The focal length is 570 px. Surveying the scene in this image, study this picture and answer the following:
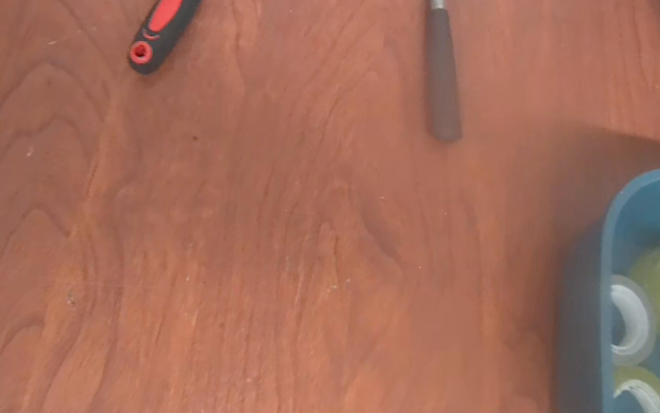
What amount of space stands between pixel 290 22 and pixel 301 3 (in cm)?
1.5

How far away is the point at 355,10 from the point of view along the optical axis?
358mm

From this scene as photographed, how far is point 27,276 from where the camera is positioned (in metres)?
0.293

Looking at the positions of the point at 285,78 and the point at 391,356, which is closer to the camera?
the point at 391,356

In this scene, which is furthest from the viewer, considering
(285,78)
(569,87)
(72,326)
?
(569,87)

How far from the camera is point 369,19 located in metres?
0.357

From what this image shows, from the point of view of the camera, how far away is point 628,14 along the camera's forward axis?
0.387 meters

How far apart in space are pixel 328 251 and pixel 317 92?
0.090m

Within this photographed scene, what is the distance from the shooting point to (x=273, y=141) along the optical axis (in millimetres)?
326

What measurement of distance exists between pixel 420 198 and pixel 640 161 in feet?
0.512

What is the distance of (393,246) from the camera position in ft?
1.039

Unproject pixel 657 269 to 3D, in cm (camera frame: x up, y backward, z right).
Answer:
(-3.4, -30.8, 18.8)

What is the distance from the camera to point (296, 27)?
348 mm

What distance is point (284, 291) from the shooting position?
0.303 m

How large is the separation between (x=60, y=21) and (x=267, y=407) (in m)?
0.224

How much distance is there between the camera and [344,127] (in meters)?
0.333

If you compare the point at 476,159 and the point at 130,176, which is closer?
the point at 130,176

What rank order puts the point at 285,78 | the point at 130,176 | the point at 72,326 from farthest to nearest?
the point at 285,78
the point at 130,176
the point at 72,326

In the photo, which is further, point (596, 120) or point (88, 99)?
point (596, 120)

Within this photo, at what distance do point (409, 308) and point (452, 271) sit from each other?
0.105ft

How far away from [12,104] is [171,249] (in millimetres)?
109

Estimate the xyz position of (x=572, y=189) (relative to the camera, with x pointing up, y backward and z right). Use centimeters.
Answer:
(1.0, -34.0, 15.2)

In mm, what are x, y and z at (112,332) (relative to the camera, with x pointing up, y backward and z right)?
(-56, -289, -101)
